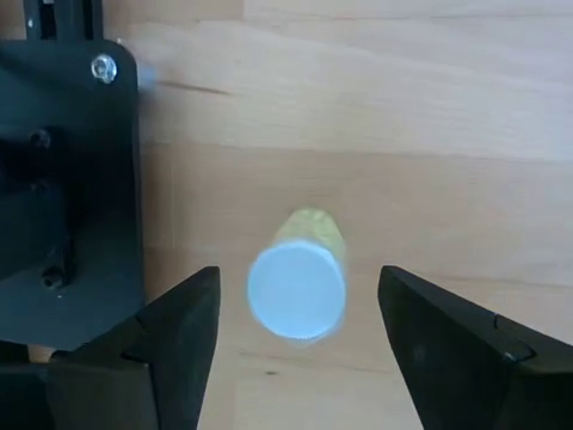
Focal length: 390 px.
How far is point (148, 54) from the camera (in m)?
0.16
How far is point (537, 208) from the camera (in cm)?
14.4
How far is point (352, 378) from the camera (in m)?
0.17
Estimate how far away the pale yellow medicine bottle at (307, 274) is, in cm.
10.1
